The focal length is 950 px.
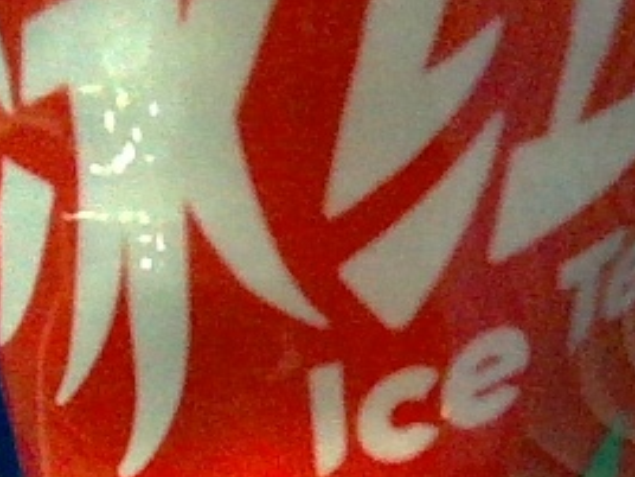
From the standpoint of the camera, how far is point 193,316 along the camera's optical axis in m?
0.057

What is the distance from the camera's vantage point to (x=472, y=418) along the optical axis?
59mm

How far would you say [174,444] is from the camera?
2.31 inches

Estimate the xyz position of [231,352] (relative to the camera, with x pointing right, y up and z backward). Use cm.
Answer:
(-0.5, -0.7, -5.8)

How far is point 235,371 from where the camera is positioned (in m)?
0.058

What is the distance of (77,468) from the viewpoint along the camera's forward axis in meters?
0.061

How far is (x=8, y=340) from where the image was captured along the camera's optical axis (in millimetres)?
62

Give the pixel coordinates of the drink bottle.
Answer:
[318, 202]

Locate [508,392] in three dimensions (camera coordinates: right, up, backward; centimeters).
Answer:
(1.2, -1.0, -6.0)

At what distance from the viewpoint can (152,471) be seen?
5.9 centimetres

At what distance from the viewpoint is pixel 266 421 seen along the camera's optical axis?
5.8 centimetres
